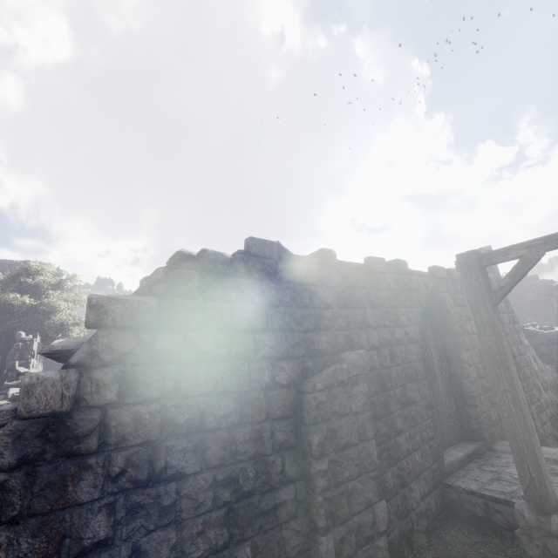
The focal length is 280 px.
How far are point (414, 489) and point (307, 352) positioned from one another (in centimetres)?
353

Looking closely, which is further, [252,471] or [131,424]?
[252,471]

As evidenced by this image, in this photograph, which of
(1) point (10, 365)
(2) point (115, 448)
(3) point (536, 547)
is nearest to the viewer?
(2) point (115, 448)

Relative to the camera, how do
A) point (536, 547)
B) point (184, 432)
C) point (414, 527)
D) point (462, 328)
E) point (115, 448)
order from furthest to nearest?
1. point (462, 328)
2. point (414, 527)
3. point (536, 547)
4. point (184, 432)
5. point (115, 448)

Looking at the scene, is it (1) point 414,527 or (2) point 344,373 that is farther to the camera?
(1) point 414,527

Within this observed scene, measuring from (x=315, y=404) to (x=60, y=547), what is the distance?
9.95 ft

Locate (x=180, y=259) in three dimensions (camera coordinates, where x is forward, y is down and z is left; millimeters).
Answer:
(4094, -288, 1452)

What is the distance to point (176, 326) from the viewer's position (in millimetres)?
3566

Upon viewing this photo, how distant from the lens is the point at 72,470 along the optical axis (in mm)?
2660

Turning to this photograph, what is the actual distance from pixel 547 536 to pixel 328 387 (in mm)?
3106

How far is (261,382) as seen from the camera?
13.2ft

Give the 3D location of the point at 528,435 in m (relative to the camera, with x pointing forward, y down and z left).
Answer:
(3.77, 2.11, -3.37)

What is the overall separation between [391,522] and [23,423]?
5.45m

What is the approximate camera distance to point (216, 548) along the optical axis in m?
3.16

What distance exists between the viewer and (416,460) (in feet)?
18.2

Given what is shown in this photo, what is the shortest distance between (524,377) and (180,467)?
1079 centimetres

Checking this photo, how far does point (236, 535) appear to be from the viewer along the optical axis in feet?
10.9

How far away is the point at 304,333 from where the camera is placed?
4.72m

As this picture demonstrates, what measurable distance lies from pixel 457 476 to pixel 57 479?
7.33 m

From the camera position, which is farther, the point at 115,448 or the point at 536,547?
the point at 536,547

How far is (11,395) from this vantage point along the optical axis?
9.49 meters

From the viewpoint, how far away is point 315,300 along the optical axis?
5.04m

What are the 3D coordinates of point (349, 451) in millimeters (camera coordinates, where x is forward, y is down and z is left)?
(4289, 2647, -1079)
